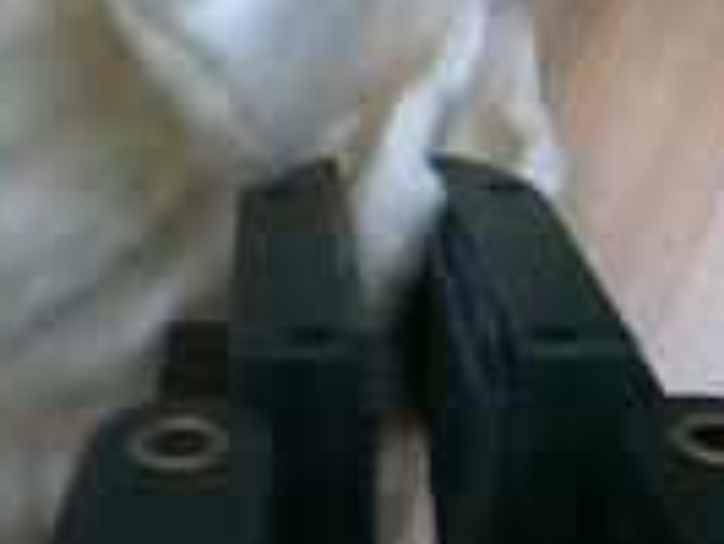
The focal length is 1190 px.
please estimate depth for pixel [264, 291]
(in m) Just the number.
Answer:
0.08
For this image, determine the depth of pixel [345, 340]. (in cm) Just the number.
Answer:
7
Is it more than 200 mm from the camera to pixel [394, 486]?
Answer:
nope
